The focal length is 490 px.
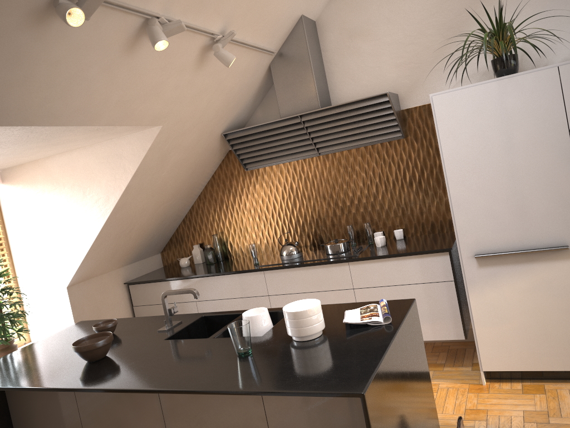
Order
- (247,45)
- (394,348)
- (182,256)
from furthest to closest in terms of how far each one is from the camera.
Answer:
(182,256) → (247,45) → (394,348)

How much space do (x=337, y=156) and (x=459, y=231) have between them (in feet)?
4.70

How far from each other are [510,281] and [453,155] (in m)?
0.89

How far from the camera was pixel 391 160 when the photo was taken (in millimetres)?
4203

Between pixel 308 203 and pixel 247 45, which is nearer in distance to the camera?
pixel 247 45

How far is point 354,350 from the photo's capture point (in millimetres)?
2026

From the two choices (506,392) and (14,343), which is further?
(14,343)

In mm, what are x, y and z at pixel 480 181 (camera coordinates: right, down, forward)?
(1265, -75, 3199)

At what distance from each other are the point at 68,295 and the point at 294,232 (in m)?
2.06

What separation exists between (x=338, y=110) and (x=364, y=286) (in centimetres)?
142

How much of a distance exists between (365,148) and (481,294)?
5.18ft

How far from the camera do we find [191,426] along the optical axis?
2.43m

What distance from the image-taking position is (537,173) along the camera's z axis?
10.0 feet

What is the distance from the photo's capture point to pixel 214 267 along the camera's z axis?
4671 millimetres

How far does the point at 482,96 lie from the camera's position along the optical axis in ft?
10.3

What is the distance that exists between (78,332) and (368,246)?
2.31 metres

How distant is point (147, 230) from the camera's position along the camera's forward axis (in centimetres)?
469

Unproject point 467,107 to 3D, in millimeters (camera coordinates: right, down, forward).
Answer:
(1174, -551, 3175)

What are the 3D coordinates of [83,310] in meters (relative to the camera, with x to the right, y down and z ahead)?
(-1.78, 1.04, 4.35)

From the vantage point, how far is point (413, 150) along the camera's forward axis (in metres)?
4.12

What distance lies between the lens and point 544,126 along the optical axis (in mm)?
3010

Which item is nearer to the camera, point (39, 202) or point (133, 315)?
point (39, 202)

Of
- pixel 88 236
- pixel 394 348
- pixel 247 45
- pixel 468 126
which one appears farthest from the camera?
pixel 88 236
